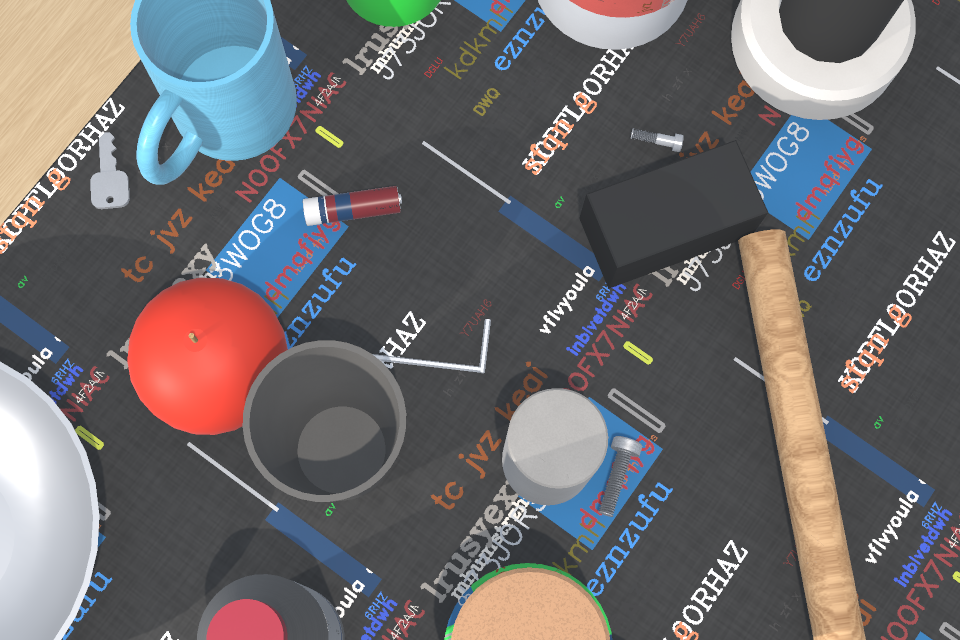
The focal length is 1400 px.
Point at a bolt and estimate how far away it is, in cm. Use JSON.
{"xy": [618, 471], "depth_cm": 70.5}
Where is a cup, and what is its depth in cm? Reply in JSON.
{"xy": [324, 421], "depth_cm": 71.5}
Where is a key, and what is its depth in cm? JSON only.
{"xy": [109, 178], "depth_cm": 74.4}
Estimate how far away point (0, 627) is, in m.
0.68
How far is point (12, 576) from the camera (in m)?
0.69
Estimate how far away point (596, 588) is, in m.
0.70
